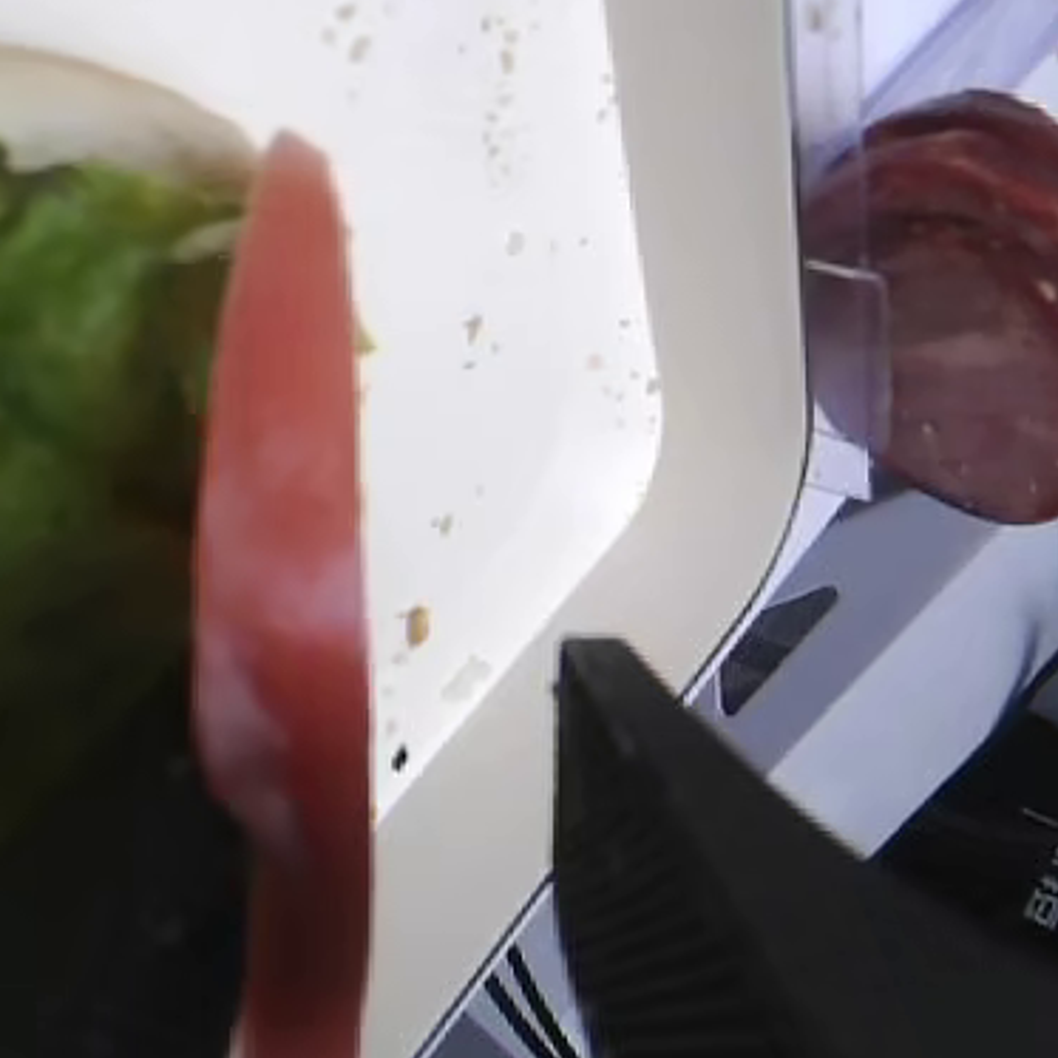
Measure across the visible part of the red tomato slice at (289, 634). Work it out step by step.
Physical span: about 1.1 cm
Opposite edges: (196, 638), (364, 631)
Span in pixels = sqrt((364 - 196)^2 + (638 - 631)^2) = 168 px
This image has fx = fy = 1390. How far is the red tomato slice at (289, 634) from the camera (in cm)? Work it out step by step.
Distance from the camera = focal length * physical span / span in pixels = 1390 * 1.1 / 168 = 9.1 cm
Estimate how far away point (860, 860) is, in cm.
8.1
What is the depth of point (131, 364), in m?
0.110
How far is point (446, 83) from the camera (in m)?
0.178
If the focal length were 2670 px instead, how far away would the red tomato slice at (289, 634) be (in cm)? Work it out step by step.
Distance from the camera = focal length * physical span / span in pixels = 2670 * 1.1 / 168 = 17.5 cm
